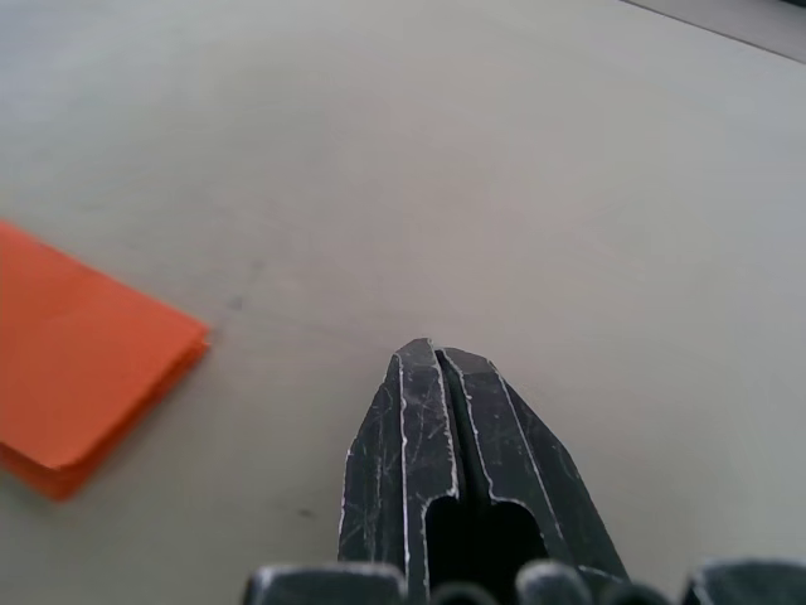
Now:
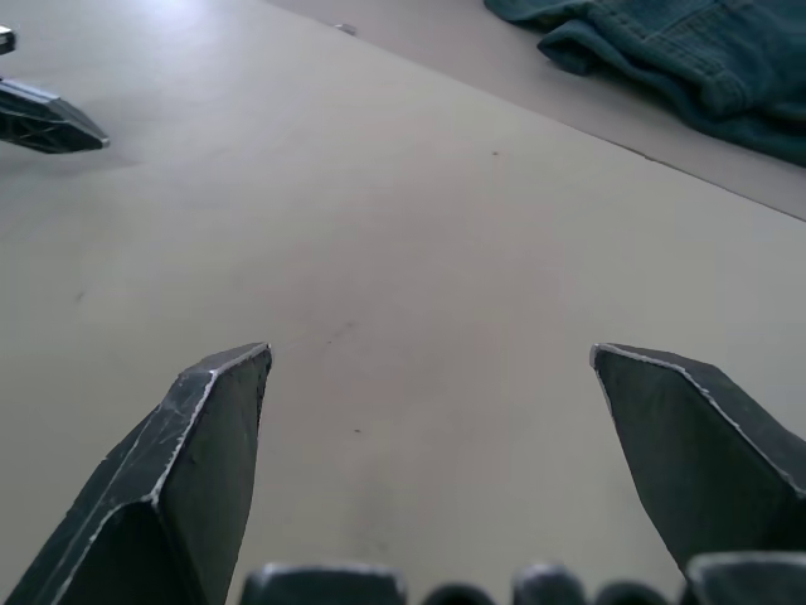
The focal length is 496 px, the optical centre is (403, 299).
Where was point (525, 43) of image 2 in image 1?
out of view
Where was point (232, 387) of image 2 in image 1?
on the gripper
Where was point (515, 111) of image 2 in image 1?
out of view
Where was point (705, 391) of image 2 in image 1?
on the gripper
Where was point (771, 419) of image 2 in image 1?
on the gripper
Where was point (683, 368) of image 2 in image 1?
on the gripper
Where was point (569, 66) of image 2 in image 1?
out of view
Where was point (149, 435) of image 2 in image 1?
on the gripper
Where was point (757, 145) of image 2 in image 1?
out of view
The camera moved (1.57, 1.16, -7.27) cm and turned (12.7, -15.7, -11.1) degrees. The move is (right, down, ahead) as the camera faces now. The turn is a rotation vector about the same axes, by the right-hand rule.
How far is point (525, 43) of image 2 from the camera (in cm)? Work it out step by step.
In image 1: out of view, so can't triangulate
Depth ≈ 43.5 cm
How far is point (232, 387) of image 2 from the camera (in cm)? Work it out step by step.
In image 1: it moves with the camera, so can't triangulate
Depth ≈ 8.0 cm
